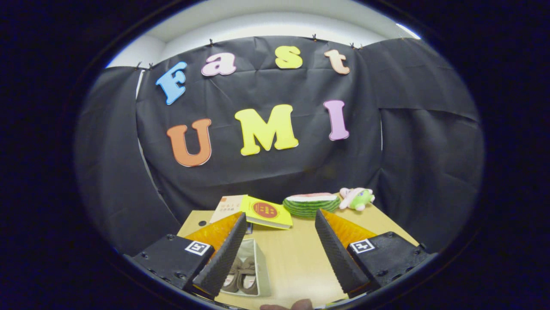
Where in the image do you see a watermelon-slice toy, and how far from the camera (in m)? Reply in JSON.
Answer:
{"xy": [310, 203], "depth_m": 0.629}

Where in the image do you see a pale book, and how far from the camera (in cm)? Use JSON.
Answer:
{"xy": [227, 206], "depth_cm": 67.5}

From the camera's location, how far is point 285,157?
87.5 cm

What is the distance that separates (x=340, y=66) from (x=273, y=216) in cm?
118.5

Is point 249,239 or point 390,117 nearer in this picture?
point 249,239

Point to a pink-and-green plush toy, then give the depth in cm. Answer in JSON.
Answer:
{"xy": [356, 198], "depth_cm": 63.4}

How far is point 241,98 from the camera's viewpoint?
763 millimetres

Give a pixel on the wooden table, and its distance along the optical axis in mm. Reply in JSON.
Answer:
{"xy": [297, 257], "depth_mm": 423}

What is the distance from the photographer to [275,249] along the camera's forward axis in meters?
0.48

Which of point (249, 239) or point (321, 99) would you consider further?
point (321, 99)

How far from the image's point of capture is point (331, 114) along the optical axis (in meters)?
0.83

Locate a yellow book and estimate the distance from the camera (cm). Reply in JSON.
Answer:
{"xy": [266, 212], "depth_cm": 62.3}

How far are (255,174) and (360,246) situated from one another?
838mm

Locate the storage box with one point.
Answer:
[260,267]

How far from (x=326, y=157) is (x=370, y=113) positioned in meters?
0.54

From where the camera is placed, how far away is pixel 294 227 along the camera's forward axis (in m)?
0.62

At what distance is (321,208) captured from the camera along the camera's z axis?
62.5 cm

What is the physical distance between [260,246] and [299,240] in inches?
6.97

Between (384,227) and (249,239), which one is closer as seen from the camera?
(249,239)

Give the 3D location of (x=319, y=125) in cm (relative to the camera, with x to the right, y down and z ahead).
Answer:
(25.3, -25.3, 84.7)

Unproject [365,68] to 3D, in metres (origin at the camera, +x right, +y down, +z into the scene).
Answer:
(0.672, -0.826, 0.707)

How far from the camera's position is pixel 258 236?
57.6cm

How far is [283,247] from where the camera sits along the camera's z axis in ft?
1.61
